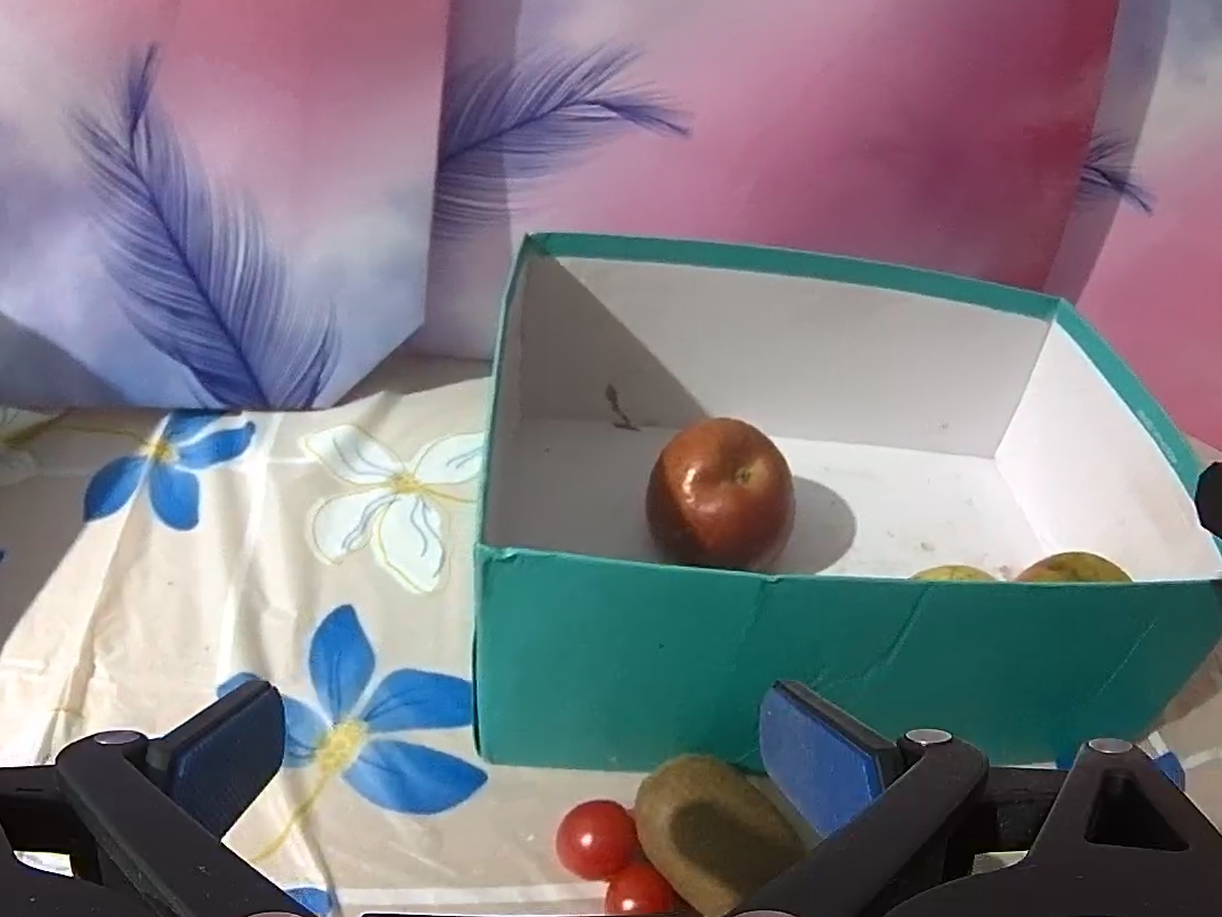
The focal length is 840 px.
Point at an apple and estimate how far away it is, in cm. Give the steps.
Position in the image: (719, 493)
Opposite edges: (648, 485), (792, 500)
Span in the image = √((792 − 648)² + (500 − 485)²) = 145 px
Real span ≈ 6.2 cm
Depth = focal length × real span ÷ span in the image = 840 × 6.2 ÷ 145 = 35.9 cm
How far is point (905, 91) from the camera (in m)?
0.367
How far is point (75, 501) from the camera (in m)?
0.379
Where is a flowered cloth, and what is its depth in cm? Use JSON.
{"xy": [123, 555], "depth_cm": 35.3}
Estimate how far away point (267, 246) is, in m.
0.392
